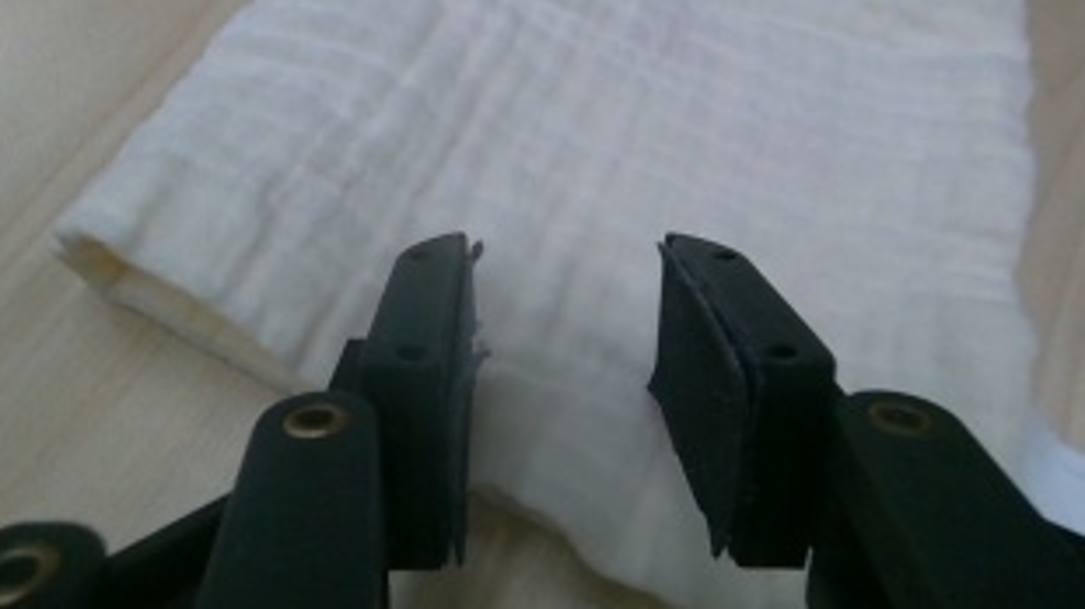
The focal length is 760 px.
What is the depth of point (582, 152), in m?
0.14
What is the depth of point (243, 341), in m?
0.12
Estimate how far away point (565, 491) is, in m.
0.11
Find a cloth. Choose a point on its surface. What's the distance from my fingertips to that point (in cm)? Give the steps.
Where the fingertips would meet: pixel (558, 299), depth ≈ 11.4 cm
Cloth: pixel (610, 36), depth ≈ 15.9 cm
Forward = object depth - fingertip depth = 15.9 - 11.4 = 4.5 cm
Right of the fingertips ≈ 1.5 cm
Down from the fingertips ≈ -5.2 cm
Total distance = √(forward² + right² + down²) = √(4.5² + 1.5² + (-5.2)²) = 7.0 cm
